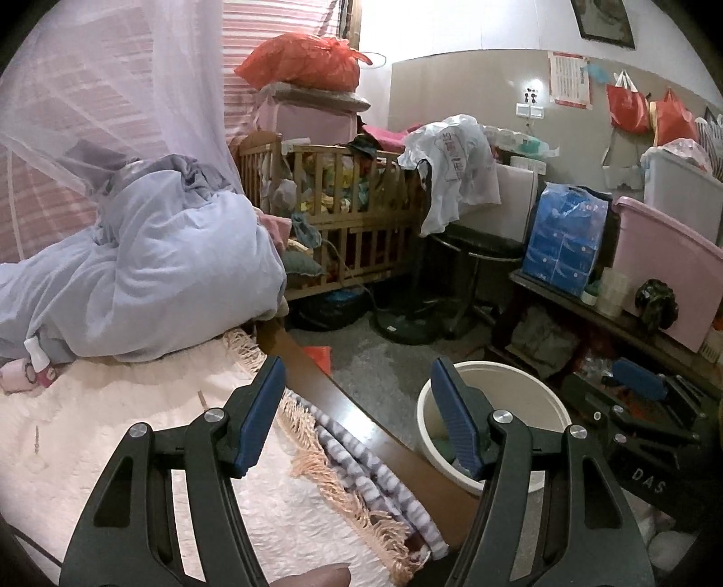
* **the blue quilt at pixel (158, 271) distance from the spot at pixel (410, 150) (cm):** 102.1
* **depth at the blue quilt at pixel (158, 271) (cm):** 33.7
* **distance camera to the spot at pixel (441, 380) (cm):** 10.9
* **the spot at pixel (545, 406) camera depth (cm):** 37.7
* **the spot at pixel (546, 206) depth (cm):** 80.7
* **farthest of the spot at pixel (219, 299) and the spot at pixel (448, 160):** spot at pixel (448, 160)
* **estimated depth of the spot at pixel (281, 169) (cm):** 89.7
